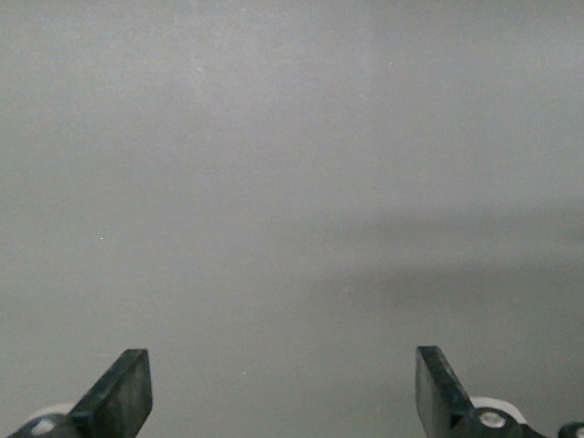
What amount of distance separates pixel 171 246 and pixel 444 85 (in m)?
0.397

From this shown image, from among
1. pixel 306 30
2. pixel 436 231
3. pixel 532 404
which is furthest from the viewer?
pixel 532 404

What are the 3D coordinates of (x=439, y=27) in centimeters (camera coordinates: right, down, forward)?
(17.5, -22.6, 52.3)

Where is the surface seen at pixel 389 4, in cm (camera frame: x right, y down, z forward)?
(11.4, -25.2, 52.1)

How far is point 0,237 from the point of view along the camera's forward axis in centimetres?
60.5

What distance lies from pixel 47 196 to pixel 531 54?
623 mm

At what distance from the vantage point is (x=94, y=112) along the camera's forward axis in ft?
1.853

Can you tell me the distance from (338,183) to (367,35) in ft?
0.588

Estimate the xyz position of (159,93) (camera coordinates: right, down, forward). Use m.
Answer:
(-0.160, -0.152, 0.556)

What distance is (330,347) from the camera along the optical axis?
2.026 feet

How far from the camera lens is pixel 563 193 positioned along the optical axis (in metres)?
0.558

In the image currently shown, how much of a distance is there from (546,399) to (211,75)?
0.622 meters

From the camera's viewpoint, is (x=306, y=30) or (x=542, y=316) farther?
(x=542, y=316)

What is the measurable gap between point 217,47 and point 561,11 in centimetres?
40.9

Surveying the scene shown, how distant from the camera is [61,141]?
1.886 ft

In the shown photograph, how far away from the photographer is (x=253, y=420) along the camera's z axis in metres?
0.647

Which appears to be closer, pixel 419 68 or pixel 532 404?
pixel 419 68

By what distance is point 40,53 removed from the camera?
0.553 metres

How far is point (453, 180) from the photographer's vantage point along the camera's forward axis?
0.562 meters

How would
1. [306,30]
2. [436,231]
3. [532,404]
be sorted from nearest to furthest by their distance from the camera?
[306,30]
[436,231]
[532,404]

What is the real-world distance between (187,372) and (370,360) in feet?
0.818

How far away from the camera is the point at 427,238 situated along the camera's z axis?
579 mm
